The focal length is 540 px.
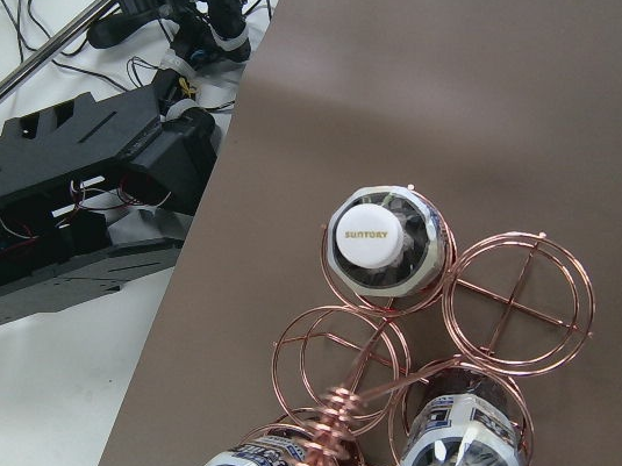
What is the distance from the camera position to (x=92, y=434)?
64.3 cm

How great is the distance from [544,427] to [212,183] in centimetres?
36.4

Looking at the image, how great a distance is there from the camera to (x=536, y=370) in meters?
0.427

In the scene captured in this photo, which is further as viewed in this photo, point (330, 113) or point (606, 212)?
point (330, 113)

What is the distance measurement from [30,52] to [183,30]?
0.275m

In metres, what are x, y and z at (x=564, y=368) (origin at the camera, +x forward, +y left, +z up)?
(0.421, -0.200, -0.107)

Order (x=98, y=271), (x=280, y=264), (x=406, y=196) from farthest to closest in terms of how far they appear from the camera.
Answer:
(x=98, y=271), (x=280, y=264), (x=406, y=196)

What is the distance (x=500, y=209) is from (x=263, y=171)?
21.8 cm

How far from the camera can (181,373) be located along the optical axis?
1.711ft

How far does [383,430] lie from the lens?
45.6 centimetres

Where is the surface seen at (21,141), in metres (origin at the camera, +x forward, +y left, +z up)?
(0.568, 0.302, 0.096)

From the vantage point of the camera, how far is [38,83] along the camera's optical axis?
0.743 metres

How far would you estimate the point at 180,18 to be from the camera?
24.20 inches

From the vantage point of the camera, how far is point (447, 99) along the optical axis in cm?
47.3

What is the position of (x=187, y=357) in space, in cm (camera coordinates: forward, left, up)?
(52.1, 11.9, -12.1)

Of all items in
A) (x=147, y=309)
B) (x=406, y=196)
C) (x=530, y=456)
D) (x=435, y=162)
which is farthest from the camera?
(x=147, y=309)

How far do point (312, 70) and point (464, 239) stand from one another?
0.213 meters

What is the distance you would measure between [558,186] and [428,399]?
0.657 feet

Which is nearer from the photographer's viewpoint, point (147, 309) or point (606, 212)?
point (606, 212)

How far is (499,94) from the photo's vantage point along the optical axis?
0.460 meters

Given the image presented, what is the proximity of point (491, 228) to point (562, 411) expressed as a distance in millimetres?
155

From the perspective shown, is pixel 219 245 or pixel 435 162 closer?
pixel 435 162

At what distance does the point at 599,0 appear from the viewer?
444 mm
